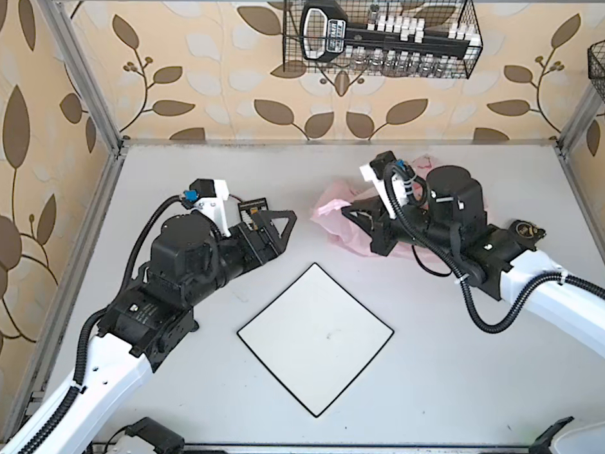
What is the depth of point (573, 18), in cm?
99.7
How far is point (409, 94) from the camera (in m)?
1.16
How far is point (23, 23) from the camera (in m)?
0.90
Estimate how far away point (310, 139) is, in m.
1.27
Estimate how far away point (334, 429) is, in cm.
81.0
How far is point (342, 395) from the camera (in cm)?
83.1
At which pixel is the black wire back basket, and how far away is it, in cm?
(346, 22), 84.0 cm
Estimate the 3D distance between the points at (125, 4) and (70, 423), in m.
0.82
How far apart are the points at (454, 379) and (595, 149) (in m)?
0.70
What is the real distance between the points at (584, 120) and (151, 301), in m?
1.12
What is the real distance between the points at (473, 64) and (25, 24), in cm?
85.1
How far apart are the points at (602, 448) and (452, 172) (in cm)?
37.1
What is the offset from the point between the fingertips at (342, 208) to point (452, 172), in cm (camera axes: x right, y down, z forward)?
13.7, -5.4, -14.5
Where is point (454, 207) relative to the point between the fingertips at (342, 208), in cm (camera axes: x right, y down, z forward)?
13.2, -0.8, -16.9
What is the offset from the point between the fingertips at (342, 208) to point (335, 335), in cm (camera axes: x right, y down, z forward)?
-0.6, 24.5, 12.5
